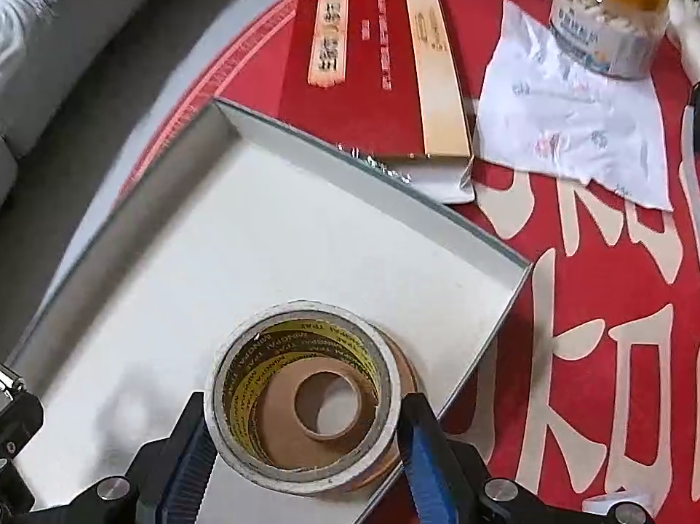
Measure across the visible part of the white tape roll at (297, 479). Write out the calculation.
True span ≈ 5.1 cm
Opposite edges: (289, 493), (327, 305)
Apparent span = √((327 - 289)² + (493 - 305)²) = 192 px
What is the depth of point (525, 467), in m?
0.192
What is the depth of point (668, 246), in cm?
21.8
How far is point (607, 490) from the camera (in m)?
0.177
